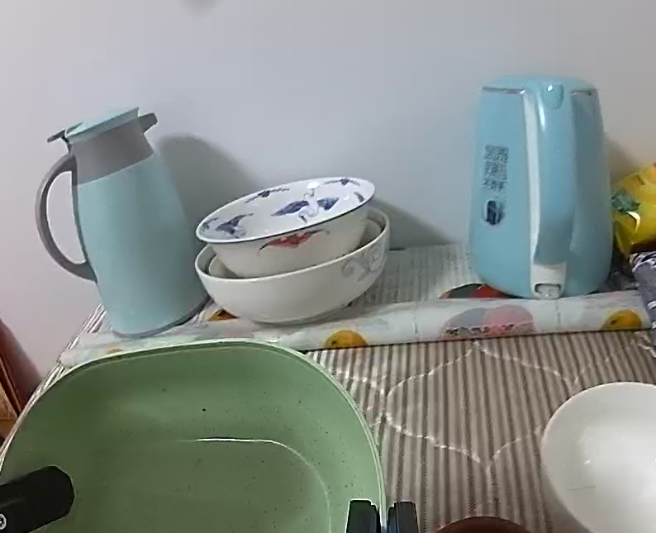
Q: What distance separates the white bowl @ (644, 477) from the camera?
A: I'd say 0.247 meters.
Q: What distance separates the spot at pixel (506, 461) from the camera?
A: I'd say 0.309 meters.
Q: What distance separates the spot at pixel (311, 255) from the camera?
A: I'd say 0.448 meters.
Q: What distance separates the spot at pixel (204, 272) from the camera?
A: I'd say 0.493 meters.
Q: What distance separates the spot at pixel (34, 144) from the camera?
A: I'd say 0.612 meters.
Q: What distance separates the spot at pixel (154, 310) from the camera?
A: I'd say 0.535 meters.
